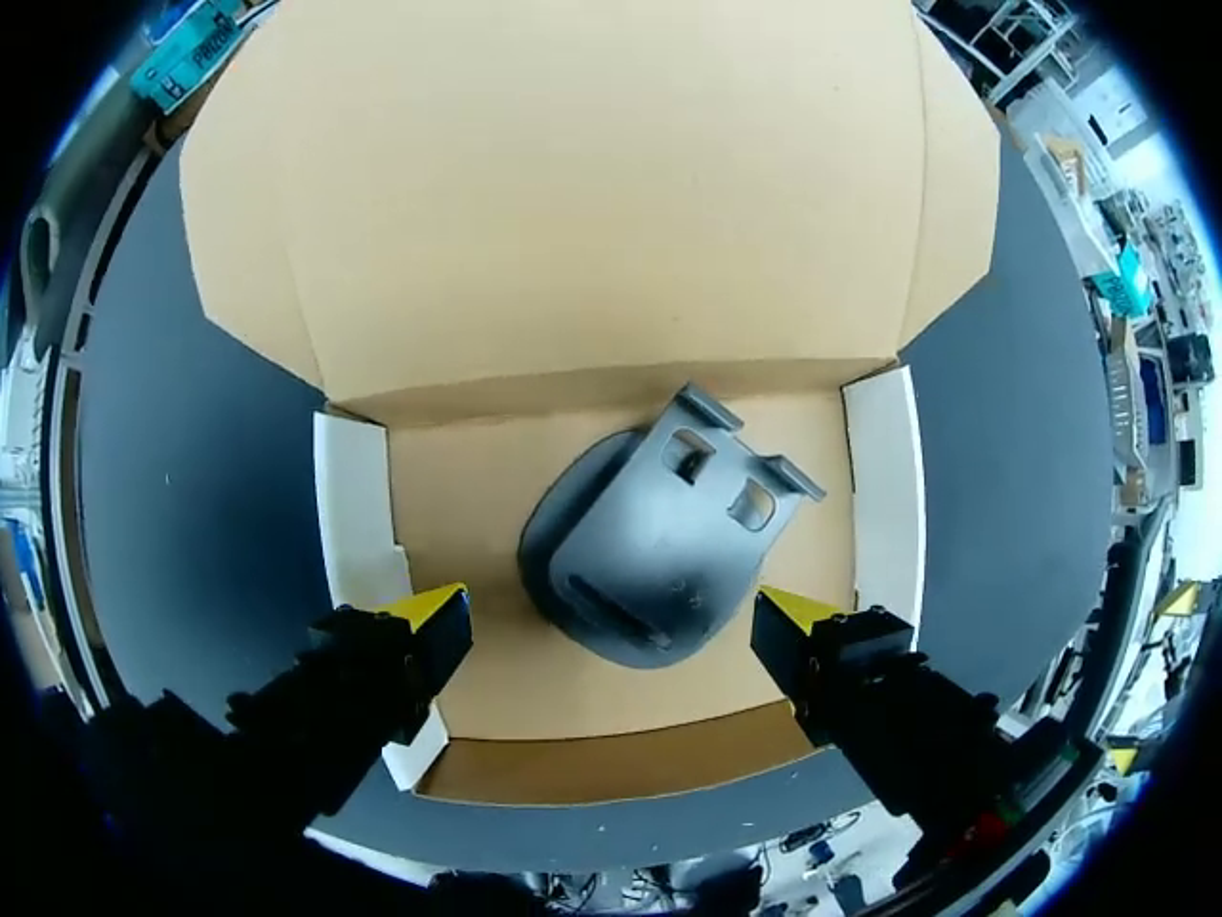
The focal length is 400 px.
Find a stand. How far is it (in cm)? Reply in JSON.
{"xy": [650, 545], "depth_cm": 12.2}
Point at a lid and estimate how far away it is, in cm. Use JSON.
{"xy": [575, 251], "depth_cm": 8.2}
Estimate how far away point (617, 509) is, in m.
0.122
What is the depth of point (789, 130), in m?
0.066
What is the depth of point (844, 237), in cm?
8.4
